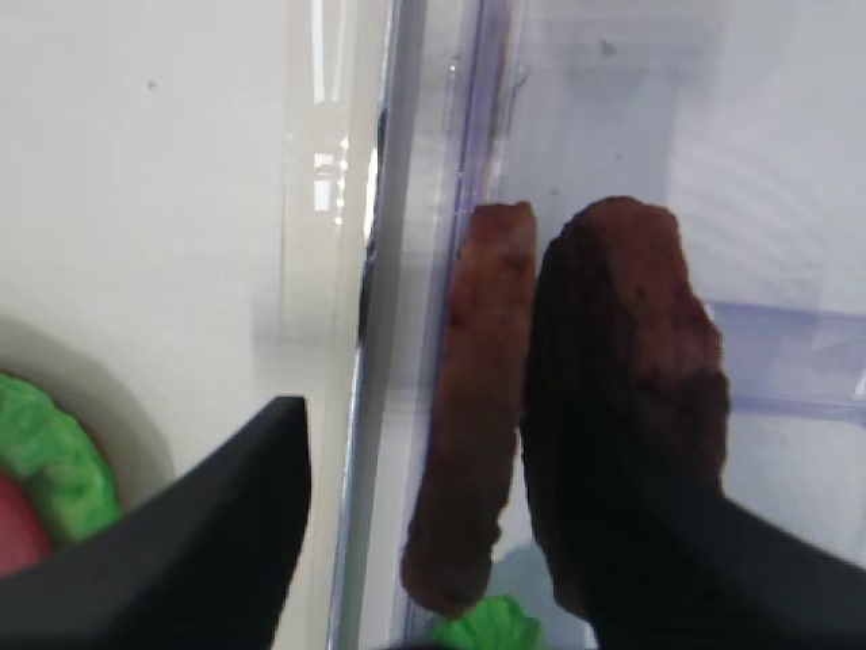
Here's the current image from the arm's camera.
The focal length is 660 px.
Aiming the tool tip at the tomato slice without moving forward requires 10.4 centimetres to the left and 5.1 centimetres down.
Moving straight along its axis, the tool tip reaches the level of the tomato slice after 3.1 centimetres.
